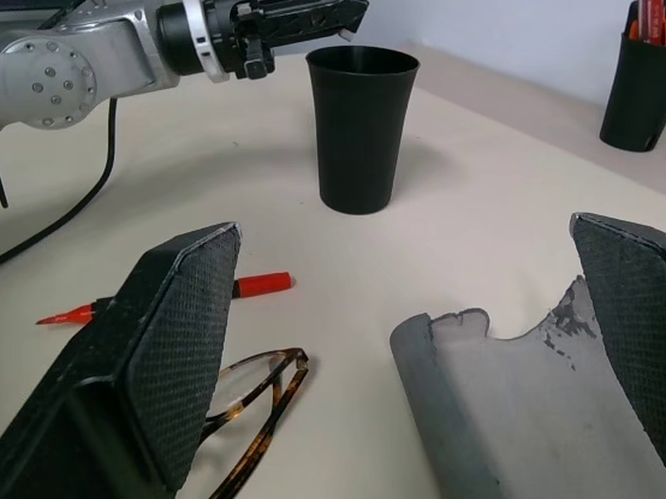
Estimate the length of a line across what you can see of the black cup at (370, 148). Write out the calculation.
Physical span ≈ 12.9 cm
Opposite edges: (361, 47), (377, 210)
Span in pixels = sqrt((377 - 361)^2 + (210 - 47)^2) = 164 px
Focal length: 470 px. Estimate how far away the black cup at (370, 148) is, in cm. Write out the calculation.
Depth = focal length * physical span / span in pixels = 470 * 12.9 / 164 = 37.0 cm
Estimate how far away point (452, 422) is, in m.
0.197
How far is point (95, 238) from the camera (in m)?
0.337
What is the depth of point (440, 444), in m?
0.200
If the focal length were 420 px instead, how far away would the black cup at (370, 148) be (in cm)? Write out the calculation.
Depth = focal length * physical span / span in pixels = 420 * 12.9 / 164 = 33.0 cm
